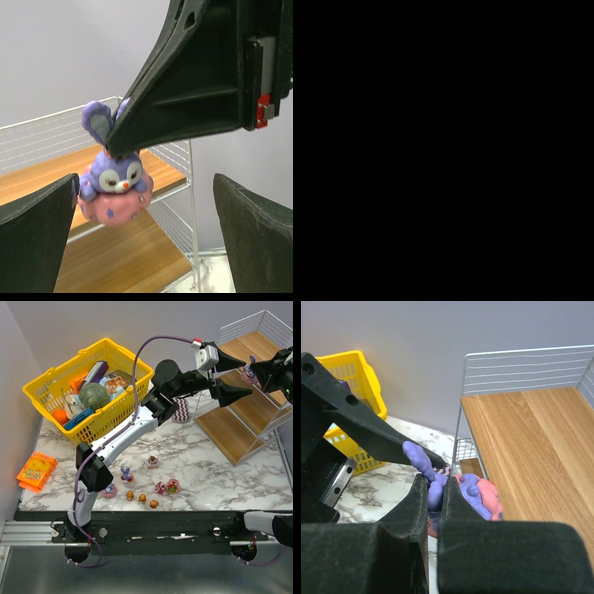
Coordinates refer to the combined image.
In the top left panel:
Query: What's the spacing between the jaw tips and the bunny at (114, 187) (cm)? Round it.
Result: 2 centimetres
